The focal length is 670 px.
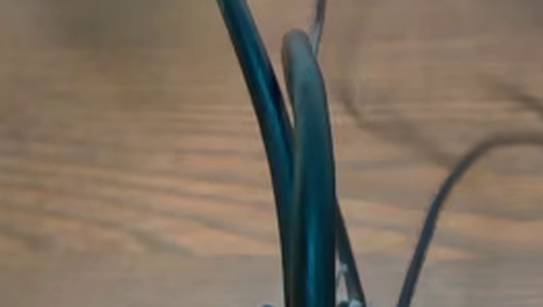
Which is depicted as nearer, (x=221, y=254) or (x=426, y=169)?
(x=426, y=169)

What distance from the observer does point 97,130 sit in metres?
0.45

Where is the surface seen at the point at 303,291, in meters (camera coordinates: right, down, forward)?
(0.004, 0.017, 0.084)

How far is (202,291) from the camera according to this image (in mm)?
405

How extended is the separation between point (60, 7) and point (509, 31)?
0.31m

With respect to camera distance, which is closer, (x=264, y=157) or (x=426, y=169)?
(x=426, y=169)

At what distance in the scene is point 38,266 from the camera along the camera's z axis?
0.44m

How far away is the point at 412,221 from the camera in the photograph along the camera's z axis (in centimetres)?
37.9

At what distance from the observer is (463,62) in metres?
0.39

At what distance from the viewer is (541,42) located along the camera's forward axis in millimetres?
378

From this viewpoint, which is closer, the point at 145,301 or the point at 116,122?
the point at 145,301

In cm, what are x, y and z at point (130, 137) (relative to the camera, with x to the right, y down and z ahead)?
(-9.1, -1.1, 44.1)

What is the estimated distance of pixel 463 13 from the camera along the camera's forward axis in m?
0.39

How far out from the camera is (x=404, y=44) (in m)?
0.40

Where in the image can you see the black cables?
(305,157)

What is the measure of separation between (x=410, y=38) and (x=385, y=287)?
0.15 m

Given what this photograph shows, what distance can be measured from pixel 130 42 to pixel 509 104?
24.9cm

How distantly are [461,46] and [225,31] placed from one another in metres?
0.15
